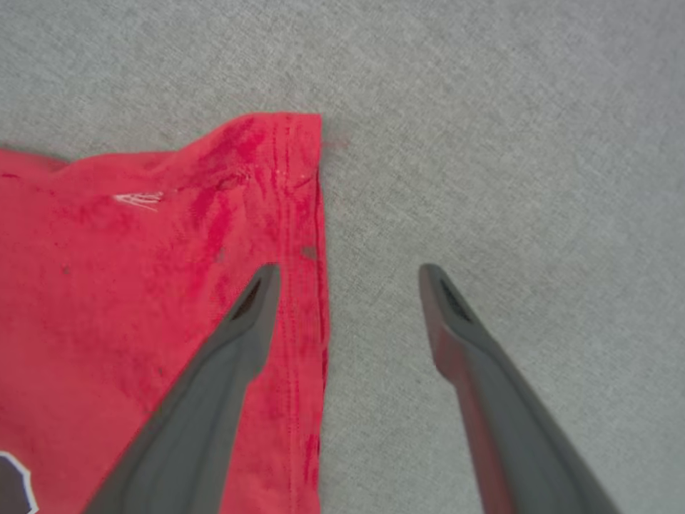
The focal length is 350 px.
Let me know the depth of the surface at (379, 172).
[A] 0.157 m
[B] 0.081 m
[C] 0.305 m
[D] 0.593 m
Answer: [A]
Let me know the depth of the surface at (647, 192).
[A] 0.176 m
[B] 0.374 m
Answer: [A]
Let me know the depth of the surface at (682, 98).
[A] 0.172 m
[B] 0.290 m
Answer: [A]
